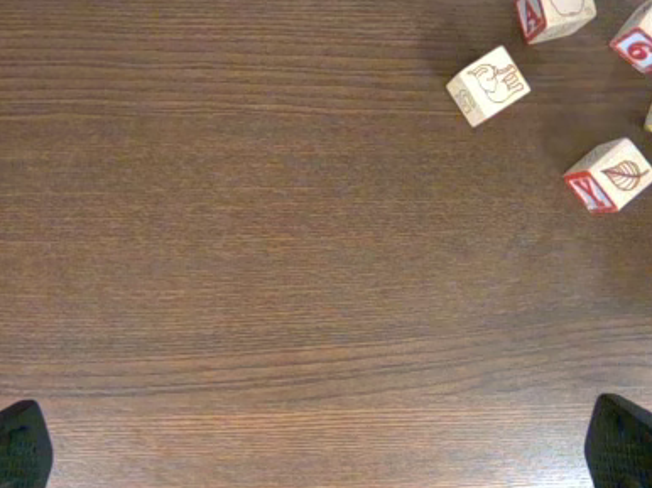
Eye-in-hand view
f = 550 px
Is the top block at (554, 2) on the left or right of the gripper as seen in the photo?
A: left
B: right
B: right

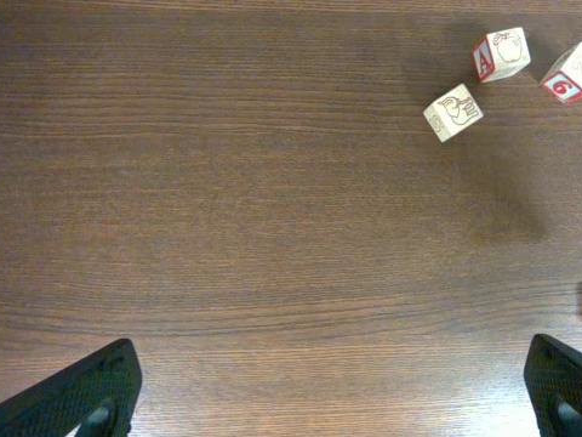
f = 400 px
Is the top block at (500, 52) on the left or right of the gripper as seen in the photo?
A: right
B: left
A: right

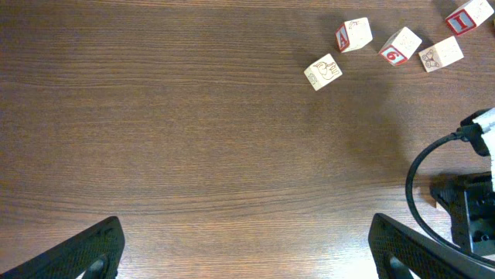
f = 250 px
Is the top block at (353, 34) on the left or right of the gripper as seen in the photo?
A: left
B: right
B: right

